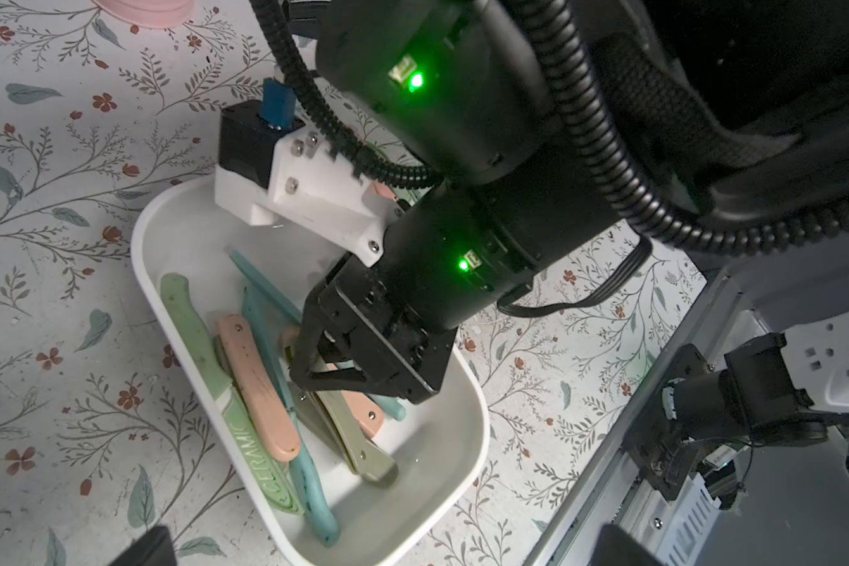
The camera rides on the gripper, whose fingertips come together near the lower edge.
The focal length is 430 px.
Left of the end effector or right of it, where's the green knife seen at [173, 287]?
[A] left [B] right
A
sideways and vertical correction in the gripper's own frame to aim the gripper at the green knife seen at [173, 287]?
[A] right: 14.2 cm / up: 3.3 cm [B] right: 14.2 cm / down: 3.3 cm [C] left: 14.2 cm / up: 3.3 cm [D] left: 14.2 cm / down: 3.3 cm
D
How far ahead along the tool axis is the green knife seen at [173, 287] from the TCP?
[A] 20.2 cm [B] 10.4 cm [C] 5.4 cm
A
